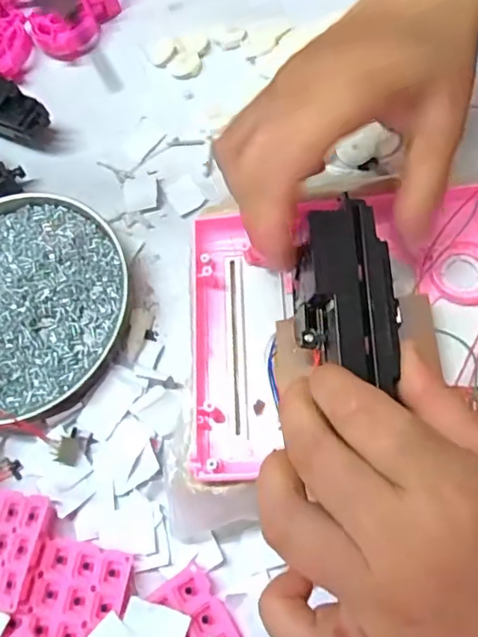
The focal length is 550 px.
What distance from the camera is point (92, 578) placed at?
0.272 meters

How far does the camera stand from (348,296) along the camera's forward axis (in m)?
0.239

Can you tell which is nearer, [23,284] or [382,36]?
[382,36]

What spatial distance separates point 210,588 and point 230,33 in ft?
1.133

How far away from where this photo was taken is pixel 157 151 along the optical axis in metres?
0.356

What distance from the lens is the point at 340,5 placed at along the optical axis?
15.01 inches

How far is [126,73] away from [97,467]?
0.270 meters

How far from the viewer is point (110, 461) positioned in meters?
0.291

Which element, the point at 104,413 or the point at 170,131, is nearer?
the point at 104,413

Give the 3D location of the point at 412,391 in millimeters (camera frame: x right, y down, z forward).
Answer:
(70, 29, 224)

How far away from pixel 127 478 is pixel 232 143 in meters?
0.175

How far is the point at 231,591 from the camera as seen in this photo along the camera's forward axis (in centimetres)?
26.4

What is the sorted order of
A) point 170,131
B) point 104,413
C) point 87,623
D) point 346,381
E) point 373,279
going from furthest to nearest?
point 170,131, point 104,413, point 87,623, point 373,279, point 346,381

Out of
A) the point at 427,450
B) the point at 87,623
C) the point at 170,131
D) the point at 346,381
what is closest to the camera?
the point at 427,450

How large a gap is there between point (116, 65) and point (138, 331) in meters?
0.205

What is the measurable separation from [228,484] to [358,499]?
0.080 m

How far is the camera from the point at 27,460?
0.300 metres

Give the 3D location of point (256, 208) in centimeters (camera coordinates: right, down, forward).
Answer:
(0.7, -4.4, 21.6)

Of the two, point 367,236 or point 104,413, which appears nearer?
point 367,236

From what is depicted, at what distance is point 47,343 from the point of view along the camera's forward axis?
0.317m

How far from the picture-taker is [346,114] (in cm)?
20.0

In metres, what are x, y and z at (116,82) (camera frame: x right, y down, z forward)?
(-0.087, -0.169, 0.380)

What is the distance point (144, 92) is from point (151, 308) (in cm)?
16.3
